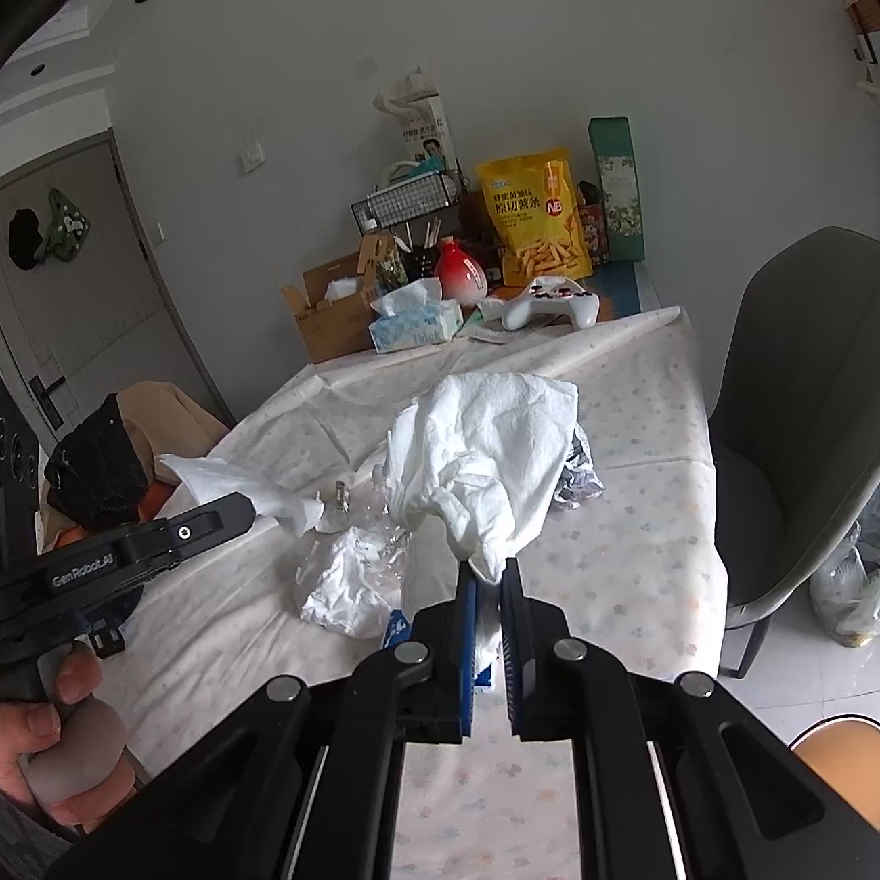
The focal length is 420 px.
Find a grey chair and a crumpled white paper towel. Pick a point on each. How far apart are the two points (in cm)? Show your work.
Grey chair: pixel (835, 407), depth ≈ 42.0 cm
Crumpled white paper towel: pixel (490, 454), depth ≈ 13.9 cm
Offset in the image plane ≈ 49.5 cm
Depth offset = 42.0 − 13.9 = 28.1 cm
Total distance = √(offset in the image plane² + depth offset²) = √(49.5² + 28.1²) = 56.9 cm
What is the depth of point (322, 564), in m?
0.293
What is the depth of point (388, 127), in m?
0.815
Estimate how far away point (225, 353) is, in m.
1.548
